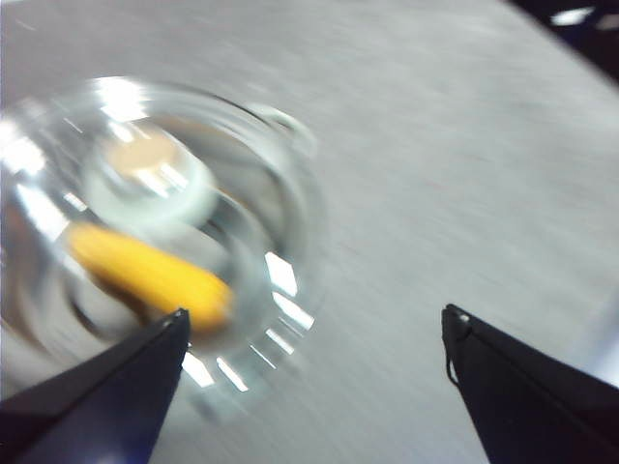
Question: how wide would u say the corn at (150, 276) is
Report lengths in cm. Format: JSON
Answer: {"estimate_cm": 4.0}

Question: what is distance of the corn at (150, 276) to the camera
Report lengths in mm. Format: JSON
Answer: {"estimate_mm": 322}

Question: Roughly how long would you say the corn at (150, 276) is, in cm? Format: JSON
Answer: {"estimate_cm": 13.6}

